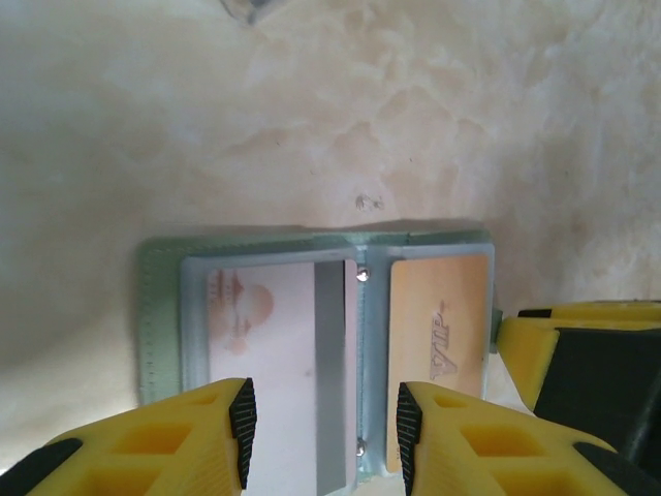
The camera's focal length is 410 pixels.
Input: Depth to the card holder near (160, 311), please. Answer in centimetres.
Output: Looks like 12.3 cm.
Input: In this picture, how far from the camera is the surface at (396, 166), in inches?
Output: Depth: 6.6 in.
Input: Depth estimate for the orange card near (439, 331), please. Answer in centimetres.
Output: Roughly 16.8 cm from the viewpoint.
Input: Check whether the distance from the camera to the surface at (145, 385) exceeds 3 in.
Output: yes
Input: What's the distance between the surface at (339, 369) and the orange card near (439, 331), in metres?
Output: Just about 0.047 m.
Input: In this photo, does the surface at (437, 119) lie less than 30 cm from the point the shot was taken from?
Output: yes
